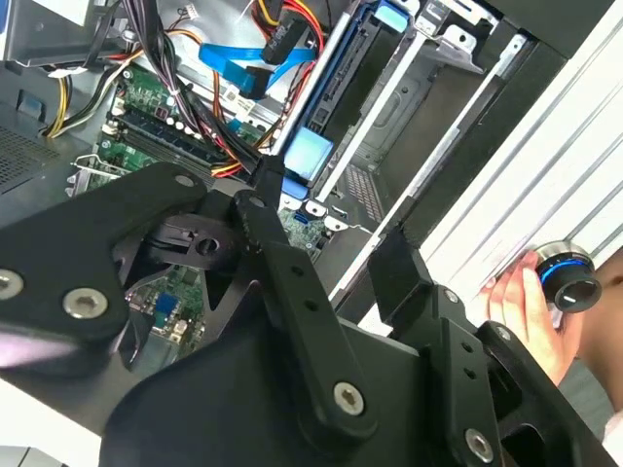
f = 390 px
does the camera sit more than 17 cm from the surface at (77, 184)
yes
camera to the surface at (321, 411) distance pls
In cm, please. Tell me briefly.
That's 5.8 cm.
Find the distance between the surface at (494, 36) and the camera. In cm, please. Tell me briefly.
18.4 cm or so.
